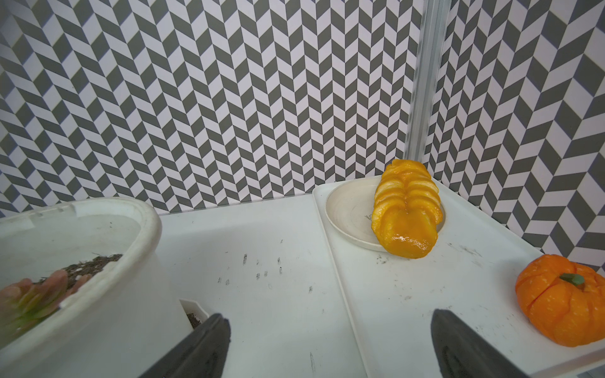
- fingertip line-up move for the white pot at (143, 216): 0.131 m left / 0.004 m up
- the white tray at (392, 295) separation from fingertips: 0.195 m
- remaining gripper advance to the white pot at (143, 216): 0.073 m
- the plate at (347, 209) from gripper fingertips: 0.330 m
- tool tip to the small orange pumpkin at (562, 298): 0.248 m
